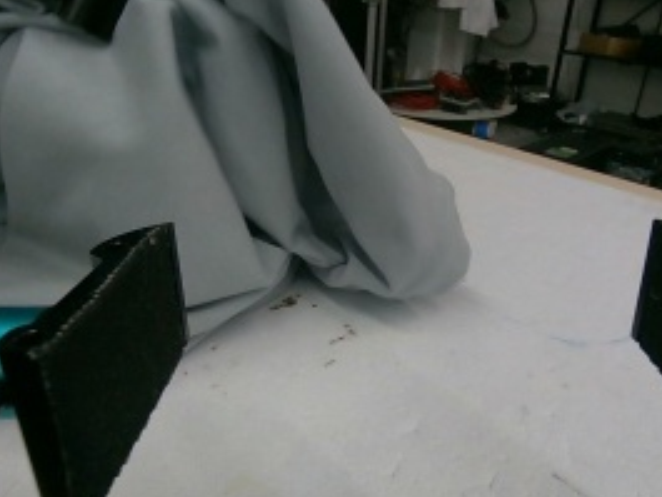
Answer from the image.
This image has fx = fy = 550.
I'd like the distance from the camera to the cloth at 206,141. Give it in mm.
about 203 millimetres
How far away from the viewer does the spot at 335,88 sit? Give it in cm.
about 19.3 centimetres
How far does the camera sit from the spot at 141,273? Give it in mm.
about 89 millimetres
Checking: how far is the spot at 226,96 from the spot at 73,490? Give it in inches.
about 6.3 inches
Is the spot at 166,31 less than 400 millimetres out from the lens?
yes
